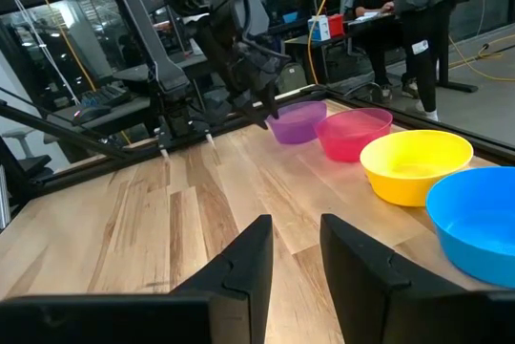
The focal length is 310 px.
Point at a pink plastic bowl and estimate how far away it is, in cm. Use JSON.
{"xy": [353, 125], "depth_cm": 54.8}
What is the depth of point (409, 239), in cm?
30.8
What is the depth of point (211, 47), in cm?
50.0
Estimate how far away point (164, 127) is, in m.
0.80
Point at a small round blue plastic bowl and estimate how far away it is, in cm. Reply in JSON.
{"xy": [497, 206], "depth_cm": 30.4}
